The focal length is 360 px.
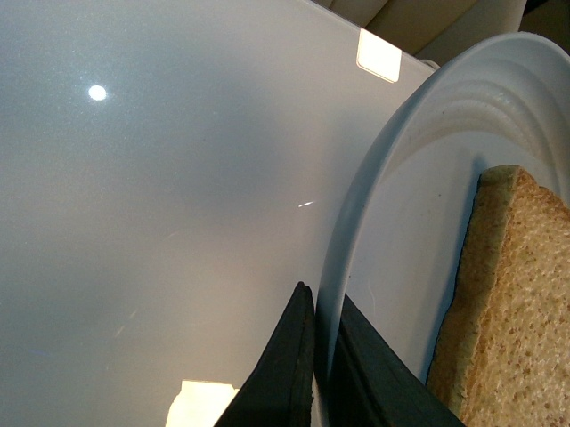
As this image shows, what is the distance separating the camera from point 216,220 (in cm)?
42.7

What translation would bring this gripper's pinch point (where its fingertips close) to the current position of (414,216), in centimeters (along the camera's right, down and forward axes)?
(3.8, -2.2, 2.6)

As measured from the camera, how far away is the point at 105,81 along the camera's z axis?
0.399 metres

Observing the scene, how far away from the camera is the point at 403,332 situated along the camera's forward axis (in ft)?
0.415

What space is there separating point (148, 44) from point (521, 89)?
0.415 meters

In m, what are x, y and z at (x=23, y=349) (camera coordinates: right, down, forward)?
(-0.244, 0.124, 0.330)

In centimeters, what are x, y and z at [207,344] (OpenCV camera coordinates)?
(-8.6, 14.4, 40.1)

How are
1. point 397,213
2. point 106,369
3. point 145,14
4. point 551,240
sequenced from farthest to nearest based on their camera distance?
point 145,14
point 106,369
point 551,240
point 397,213

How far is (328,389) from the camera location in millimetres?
82

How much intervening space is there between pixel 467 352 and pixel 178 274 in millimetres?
332

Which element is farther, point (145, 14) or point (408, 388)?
point (145, 14)

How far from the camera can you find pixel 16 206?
0.344 metres

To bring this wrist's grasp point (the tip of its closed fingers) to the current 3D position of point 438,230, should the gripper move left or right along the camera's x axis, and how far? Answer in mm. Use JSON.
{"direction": "right", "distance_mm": 50}

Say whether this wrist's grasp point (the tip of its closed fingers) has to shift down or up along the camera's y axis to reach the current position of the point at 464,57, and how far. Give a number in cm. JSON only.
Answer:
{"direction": "up", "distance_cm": 6.9}

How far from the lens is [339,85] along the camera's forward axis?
0.539 metres

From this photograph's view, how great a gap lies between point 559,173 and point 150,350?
1.250 ft

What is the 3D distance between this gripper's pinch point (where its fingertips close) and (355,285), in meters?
0.018

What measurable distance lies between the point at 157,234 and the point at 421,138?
1.094 ft

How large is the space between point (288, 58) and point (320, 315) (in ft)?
1.623

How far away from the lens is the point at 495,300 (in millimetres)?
127

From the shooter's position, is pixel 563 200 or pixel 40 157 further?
pixel 40 157

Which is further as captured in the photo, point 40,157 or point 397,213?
point 40,157

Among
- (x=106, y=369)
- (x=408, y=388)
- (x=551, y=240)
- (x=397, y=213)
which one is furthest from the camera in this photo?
(x=106, y=369)

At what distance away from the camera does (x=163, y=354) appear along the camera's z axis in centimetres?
38.0

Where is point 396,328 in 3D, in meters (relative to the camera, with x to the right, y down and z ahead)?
(0.040, 0.039, 0.125)

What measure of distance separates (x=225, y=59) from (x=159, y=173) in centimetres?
18.1

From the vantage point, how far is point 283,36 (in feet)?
1.678
